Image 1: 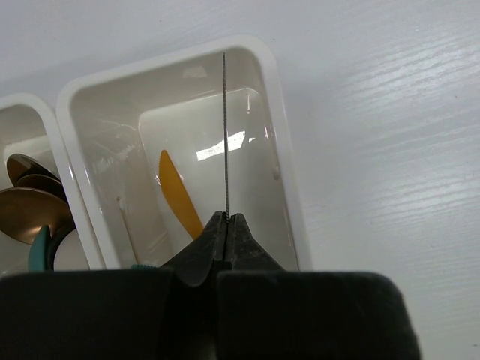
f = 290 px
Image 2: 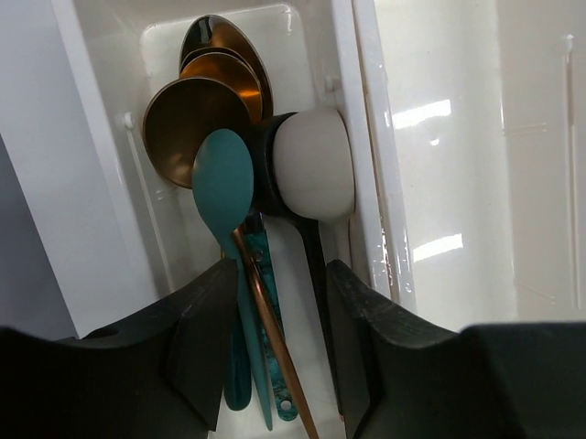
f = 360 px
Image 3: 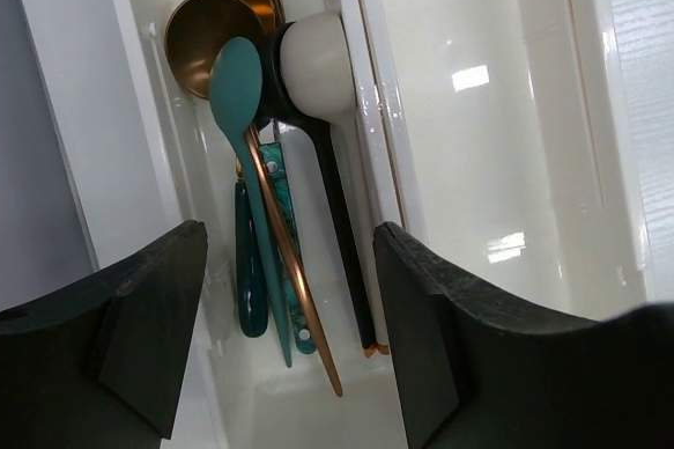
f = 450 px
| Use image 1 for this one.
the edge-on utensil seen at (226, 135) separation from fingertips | 2.2 inches |
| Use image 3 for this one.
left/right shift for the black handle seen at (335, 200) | 0.8 inches right |
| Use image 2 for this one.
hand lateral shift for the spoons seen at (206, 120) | 1.2 inches left |
